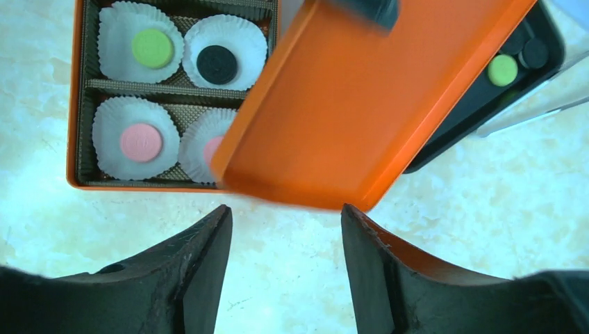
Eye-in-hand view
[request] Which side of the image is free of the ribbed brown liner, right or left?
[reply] right
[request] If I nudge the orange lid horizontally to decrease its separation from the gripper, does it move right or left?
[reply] left
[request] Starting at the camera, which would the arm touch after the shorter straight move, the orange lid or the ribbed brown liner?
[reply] the orange lid
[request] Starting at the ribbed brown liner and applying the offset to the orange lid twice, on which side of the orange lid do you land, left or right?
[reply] right
